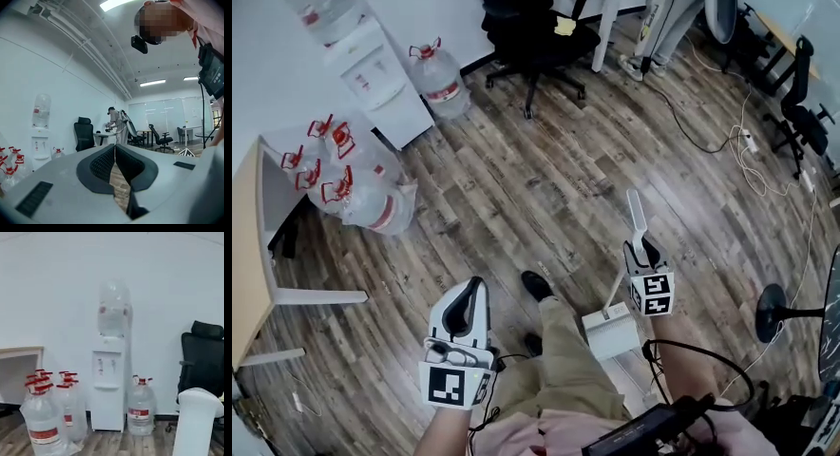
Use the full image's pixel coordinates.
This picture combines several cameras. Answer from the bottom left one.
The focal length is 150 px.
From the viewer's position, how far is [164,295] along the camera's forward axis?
150.1 cm

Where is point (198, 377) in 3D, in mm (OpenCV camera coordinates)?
(761, 279, 1213)

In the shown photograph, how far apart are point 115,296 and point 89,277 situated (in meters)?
0.47

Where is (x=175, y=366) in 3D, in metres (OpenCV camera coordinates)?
(0.625, 0.208, 1.446)

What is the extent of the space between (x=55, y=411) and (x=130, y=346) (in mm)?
879

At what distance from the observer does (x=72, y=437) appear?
1141 mm

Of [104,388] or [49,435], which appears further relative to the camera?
[104,388]

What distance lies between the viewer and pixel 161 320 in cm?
149.6

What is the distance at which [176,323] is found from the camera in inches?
57.64

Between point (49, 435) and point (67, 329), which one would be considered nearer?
point (49, 435)

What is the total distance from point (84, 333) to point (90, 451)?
1.06 metres

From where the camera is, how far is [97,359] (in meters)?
1.33

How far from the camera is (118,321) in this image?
1.38m

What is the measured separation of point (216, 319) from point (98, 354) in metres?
1.21

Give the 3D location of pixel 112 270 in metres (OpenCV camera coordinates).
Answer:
(-0.031, -0.727, 1.605)

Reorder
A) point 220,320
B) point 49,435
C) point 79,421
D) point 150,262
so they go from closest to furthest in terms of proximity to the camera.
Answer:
point 49,435
point 79,421
point 220,320
point 150,262

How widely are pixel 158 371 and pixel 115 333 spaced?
0.56 m

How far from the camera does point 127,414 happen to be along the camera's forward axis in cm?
133.1

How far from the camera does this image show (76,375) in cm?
149.3

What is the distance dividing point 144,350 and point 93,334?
1.701 feet

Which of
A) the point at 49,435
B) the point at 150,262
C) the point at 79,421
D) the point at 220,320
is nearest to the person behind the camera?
the point at 49,435

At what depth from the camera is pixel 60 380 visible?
135.6 cm

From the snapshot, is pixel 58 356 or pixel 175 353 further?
pixel 58 356
